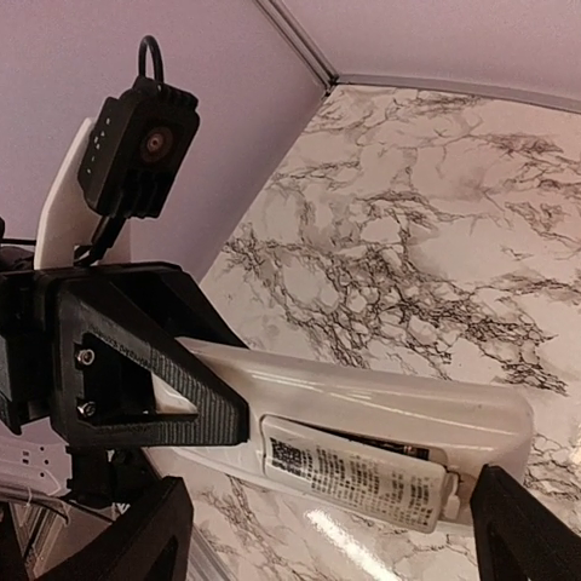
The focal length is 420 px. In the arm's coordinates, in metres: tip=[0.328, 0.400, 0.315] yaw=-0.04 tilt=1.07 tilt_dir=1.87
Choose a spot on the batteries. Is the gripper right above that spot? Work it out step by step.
Batteries: pixel (383, 447)
Where the gripper would land: (363, 496)
Gap right in the picture: about 0.007 m
Gap up in the picture: about 0.014 m
Picture right, in the arm's axes = (cos(yaw), sin(yaw)) = (cos(-0.04), sin(-0.04)) = (0.999, -0.040)
Picture up, in the arm's axes = (-sin(yaw), cos(yaw)) = (0.040, 0.999)
Move = gap right * picture right + gap up * picture up = 0.007 * (0.999, -0.040) + 0.014 * (0.040, 0.999) = (0.008, 0.014) m
New position = tip + move = (0.328, 0.400) + (0.008, 0.014) = (0.336, 0.414) m
Length of the move = sqrt(0.008^2 + 0.014^2) = 0.016 m
Lined up (within 0.02 m)? 0.016 < 0.02, so yes
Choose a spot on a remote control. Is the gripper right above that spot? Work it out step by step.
Remote control: pixel (383, 392)
Where the gripper would land: (363, 496)
Gap right in the picture: about 0.010 m
Gap up in the picture: about 0.028 m
Picture right, in the arm's axes = (cos(yaw), sin(yaw)) = (cos(-0.04), sin(-0.04)) = (0.999, -0.040)
Picture up, in the arm's axes = (-sin(yaw), cos(yaw)) = (0.040, 0.999)
Move = gap right * picture right + gap up * picture up = 0.010 * (0.999, -0.040) + 0.028 * (0.040, 0.999) = (0.011, 0.028) m
New position = tip + move = (0.328, 0.400) + (0.011, 0.028) = (0.339, 0.428) m
Length of the move = sqrt(0.011^2 + 0.028^2) = 0.030 m
Lined up (within 0.02 m)? 0.030 >= 0.02, so no
